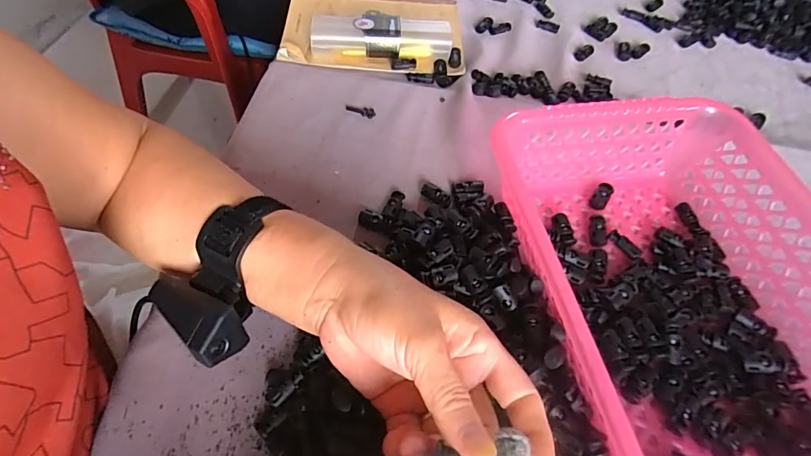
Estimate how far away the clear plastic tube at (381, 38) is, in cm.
50.3
